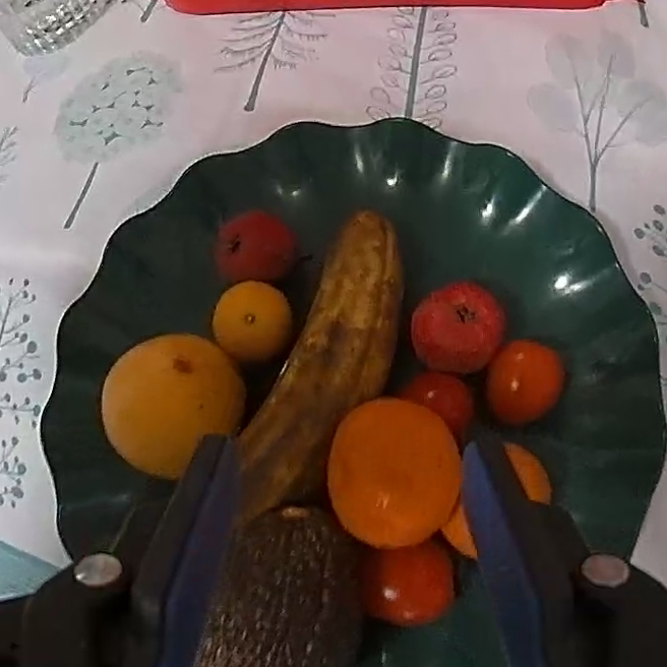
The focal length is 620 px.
<question>In pixel coordinates, is x of the red fruit at [457, 329] minus x of the dark rough-skinned fruit at [287, 605] negative or positive?</question>
<answer>Positive</answer>
<question>Suppose the picture is drawn on a screen starting at its top row. Which shows up first, the dark rough-skinned fruit at [287, 605] or the large bright orange at [395, 459]?</question>
<answer>The large bright orange</answer>
<question>After a horizontal flip of the picture, would the red fruit at [457, 329] sit further to the right or left than the dark rough-skinned fruit at [287, 605]?</question>
<answer>Left</answer>
<question>To drag the dark green scalloped plate at [468, 210] toward the middle of the image, which side of it do you hold, right or left?</question>
<answer>Left</answer>
<question>Suppose the image is cut in two down the middle and only the right piece is saved. Is the part of the dark green scalloped plate at [468, 210] in the saved piece?</question>
<answer>Yes</answer>
